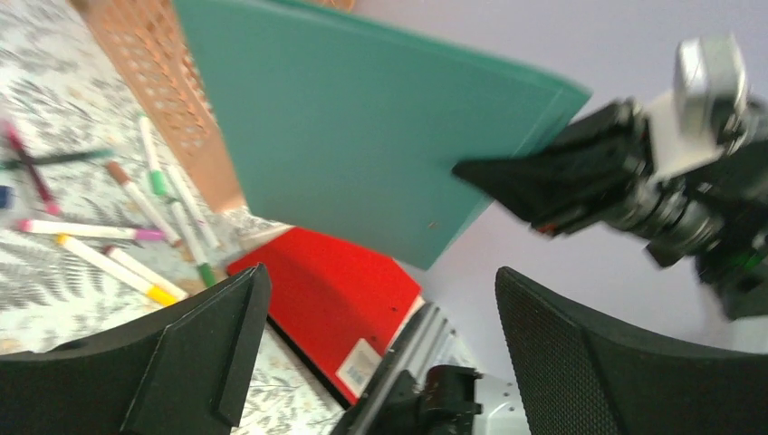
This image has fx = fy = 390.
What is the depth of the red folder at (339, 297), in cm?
58.1
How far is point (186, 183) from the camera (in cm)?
51.7
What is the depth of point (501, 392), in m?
0.479
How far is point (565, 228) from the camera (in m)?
0.300
